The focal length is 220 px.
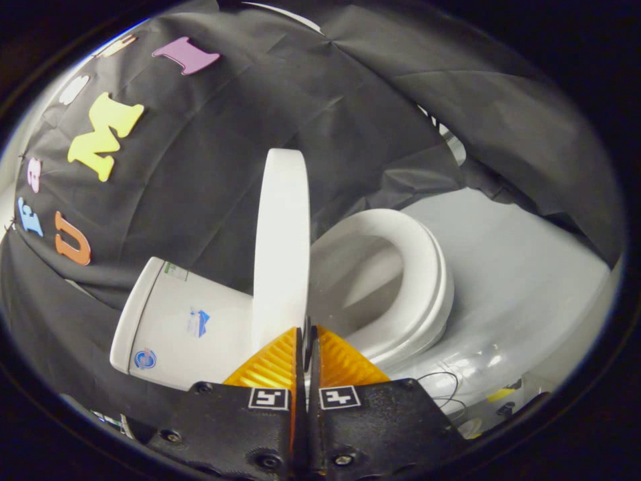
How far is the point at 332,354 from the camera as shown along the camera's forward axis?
10.1 cm

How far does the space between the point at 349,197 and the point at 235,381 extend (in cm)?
109.2

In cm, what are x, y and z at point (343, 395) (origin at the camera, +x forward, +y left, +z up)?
(6.0, -1.0, -6.7)

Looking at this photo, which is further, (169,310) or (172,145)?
(172,145)

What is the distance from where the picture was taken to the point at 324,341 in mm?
117

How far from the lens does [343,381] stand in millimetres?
75

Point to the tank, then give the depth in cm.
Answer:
[187, 327], 37.7 cm

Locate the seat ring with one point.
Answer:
[414,280]

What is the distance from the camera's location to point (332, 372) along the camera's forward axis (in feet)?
0.27

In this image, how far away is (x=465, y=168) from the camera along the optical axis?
789 mm

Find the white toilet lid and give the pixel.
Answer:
(282, 247)

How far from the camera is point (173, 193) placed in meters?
0.74

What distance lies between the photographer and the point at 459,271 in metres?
0.60

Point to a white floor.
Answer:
[514, 266]

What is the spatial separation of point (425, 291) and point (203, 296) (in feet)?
1.68

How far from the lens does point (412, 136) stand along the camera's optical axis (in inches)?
30.39

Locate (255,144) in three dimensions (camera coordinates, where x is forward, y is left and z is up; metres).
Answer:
(0.785, 0.265, 0.461)

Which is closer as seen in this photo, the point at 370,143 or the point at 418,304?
the point at 418,304

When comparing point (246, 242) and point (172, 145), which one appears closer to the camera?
point (172, 145)

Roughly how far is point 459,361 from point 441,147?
3.123ft

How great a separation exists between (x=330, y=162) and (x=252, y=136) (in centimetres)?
37.8
